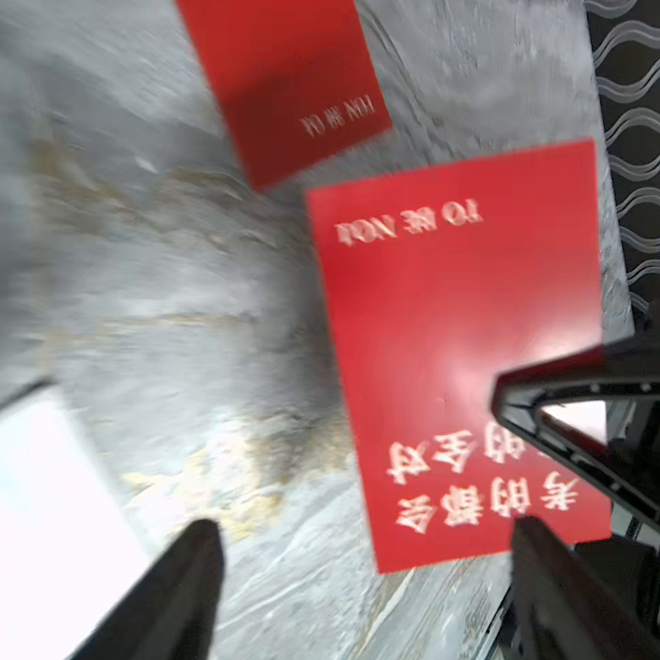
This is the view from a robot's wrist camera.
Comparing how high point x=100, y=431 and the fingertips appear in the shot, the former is higher.
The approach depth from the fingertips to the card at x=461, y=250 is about 3.3 in.
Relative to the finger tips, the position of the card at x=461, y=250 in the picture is higher.
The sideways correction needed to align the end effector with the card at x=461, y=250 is 1.2 in right.
